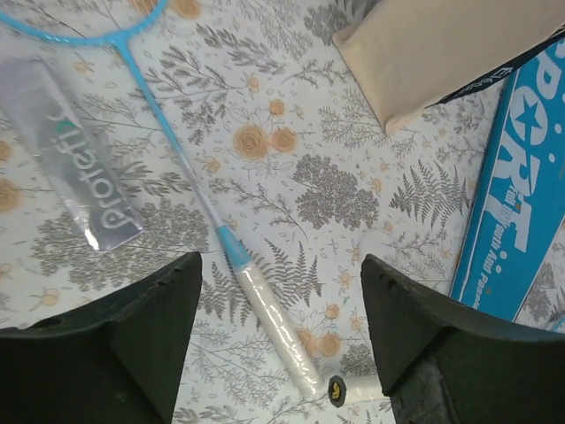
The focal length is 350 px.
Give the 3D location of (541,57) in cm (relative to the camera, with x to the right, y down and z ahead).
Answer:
(45.5, -27.1, 60.2)

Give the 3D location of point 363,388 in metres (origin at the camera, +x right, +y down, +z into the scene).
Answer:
(0.087, 0.189, 0.365)

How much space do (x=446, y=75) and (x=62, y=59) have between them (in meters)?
0.38

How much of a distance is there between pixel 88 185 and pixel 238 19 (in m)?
0.25

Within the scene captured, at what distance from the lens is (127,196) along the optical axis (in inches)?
11.99

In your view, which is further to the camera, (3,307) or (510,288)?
(510,288)

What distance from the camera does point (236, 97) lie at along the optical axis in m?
0.39

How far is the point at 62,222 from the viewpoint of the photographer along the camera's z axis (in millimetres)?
311

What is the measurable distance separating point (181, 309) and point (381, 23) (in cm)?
40.0

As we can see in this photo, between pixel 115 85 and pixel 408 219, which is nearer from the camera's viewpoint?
pixel 115 85

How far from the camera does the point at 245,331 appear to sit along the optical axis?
1.214 ft

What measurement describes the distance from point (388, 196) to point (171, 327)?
1.311 feet

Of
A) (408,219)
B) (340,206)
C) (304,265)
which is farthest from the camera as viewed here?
(408,219)

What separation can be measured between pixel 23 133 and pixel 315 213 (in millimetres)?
291

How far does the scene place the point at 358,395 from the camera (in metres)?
0.36

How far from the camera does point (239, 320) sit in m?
0.37

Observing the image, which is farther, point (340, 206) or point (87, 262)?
point (340, 206)

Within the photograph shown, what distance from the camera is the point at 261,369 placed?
1.227ft

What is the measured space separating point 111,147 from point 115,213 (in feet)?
0.25

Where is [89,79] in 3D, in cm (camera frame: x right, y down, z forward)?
(-18.5, -12.7, 32.8)

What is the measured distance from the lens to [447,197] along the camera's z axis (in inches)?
20.00

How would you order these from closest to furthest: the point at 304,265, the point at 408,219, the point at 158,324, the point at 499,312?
the point at 158,324 → the point at 304,265 → the point at 408,219 → the point at 499,312

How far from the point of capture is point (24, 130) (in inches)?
10.70
